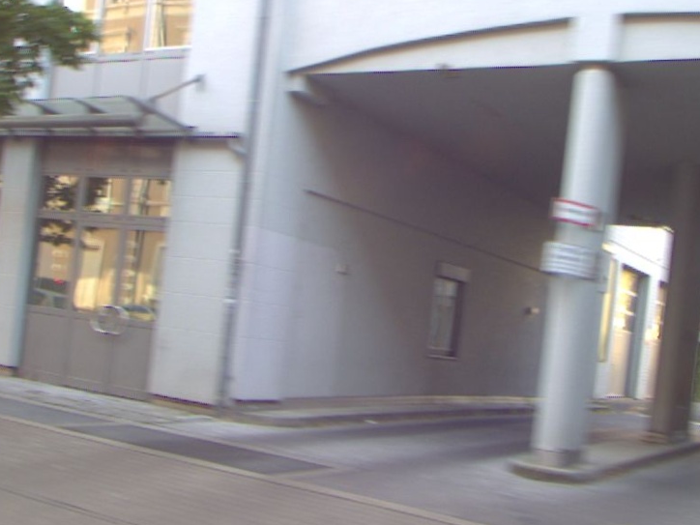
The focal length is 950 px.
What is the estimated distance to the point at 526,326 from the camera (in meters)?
20.6

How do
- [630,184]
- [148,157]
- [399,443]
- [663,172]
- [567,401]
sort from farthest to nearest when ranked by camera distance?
[630,184] > [663,172] > [148,157] > [399,443] > [567,401]

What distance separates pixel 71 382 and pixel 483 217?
27.4 feet

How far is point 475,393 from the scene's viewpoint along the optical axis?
18425 mm

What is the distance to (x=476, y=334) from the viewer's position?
60.1ft

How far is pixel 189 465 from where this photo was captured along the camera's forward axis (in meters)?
8.15

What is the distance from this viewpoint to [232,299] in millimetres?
11803

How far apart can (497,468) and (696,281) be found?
256 inches

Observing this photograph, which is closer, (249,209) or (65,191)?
(249,209)

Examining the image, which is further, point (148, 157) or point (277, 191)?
point (148, 157)

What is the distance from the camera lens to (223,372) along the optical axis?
1177cm

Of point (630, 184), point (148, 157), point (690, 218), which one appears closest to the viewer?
point (148, 157)

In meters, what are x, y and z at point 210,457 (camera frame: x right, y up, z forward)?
(-1.30, -1.74, 8.73)

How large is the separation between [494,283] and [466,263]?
1459mm

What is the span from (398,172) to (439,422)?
3838 millimetres

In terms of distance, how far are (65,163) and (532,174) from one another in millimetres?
7946

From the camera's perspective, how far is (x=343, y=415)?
13127 millimetres

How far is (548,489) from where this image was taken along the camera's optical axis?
9.27 meters

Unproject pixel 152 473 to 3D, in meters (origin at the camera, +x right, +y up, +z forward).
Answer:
(-1.64, -1.69, 7.80)

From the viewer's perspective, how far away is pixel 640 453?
492 inches

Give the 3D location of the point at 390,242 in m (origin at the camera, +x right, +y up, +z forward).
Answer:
(0.63, 0.29, 15.11)

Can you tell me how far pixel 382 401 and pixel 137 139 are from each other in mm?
5463

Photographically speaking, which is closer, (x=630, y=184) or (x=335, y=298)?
(x=335, y=298)
